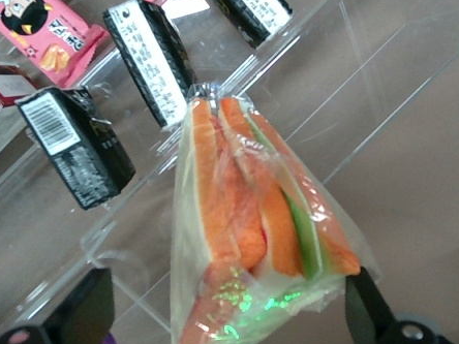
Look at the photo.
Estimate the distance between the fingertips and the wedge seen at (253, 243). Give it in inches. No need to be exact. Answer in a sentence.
The gap from the gripper tips to the wedge seen at (253, 243) is around 1 in.
